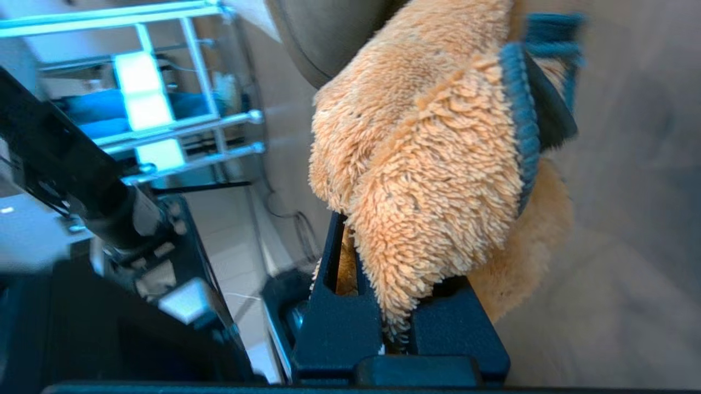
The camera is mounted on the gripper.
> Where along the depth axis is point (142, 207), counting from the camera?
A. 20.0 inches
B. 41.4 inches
A.
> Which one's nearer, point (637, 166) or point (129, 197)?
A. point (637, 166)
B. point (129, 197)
A.
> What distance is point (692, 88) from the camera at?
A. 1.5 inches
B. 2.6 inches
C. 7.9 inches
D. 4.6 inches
C.
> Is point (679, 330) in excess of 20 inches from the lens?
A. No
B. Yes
A.
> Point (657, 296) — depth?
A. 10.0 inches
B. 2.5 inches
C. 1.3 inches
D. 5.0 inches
A.
